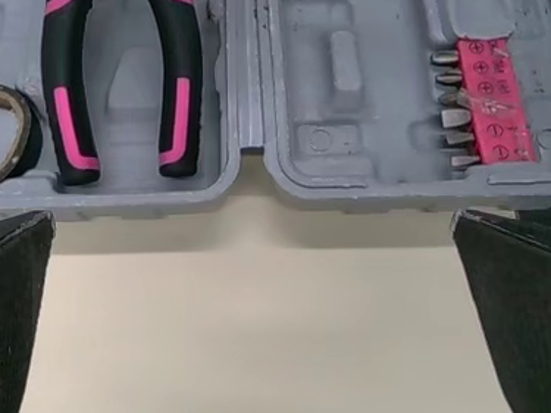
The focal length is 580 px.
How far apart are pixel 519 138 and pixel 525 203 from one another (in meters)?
0.02

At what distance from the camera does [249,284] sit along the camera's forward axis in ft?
0.63

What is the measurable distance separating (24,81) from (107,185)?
0.169 feet

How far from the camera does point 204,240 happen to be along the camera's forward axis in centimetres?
19.5

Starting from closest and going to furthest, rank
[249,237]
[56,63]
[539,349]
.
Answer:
[539,349], [56,63], [249,237]

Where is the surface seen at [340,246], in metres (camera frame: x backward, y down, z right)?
(-0.196, 0.013, 0.021)

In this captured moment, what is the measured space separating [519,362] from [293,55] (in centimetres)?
14.6

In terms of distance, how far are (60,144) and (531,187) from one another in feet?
0.47

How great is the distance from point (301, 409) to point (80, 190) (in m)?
0.10

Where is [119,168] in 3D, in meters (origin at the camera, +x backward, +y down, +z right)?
(-0.197, -0.013, -0.054)

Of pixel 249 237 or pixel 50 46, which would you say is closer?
pixel 50 46

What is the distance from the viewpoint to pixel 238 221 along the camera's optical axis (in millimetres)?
198

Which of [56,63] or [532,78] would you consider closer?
[56,63]

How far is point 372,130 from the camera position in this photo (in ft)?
0.67

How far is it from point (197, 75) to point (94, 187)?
5.3cm

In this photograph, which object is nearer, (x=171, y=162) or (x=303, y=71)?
(x=171, y=162)

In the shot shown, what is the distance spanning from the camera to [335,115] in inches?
7.99

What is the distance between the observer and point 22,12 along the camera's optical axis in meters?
0.21

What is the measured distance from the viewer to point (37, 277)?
9.1cm

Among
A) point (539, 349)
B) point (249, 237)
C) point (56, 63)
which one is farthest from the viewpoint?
point (249, 237)

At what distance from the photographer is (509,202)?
18.8 centimetres

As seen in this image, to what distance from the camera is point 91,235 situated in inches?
7.62

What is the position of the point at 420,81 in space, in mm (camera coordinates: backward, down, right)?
(-210, -44, 51)
